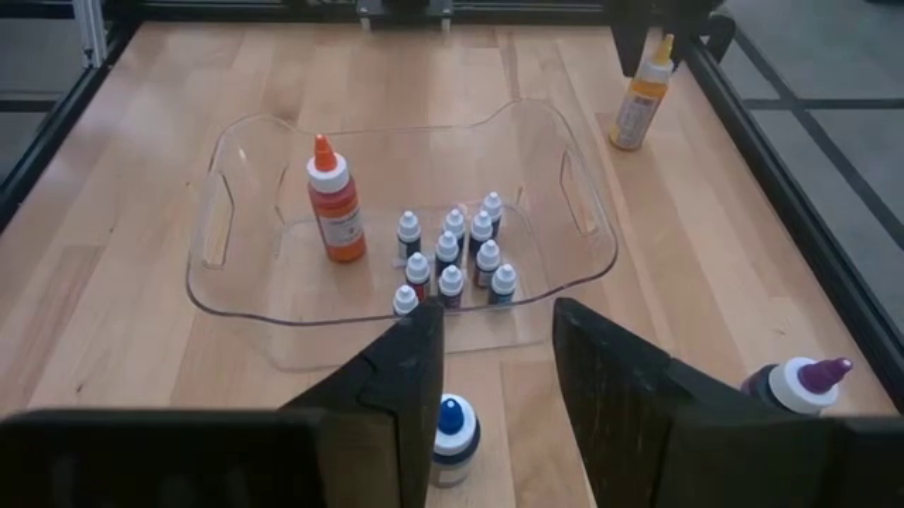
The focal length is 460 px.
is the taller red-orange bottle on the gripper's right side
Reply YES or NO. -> NO
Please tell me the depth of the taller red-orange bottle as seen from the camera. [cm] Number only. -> 33.0
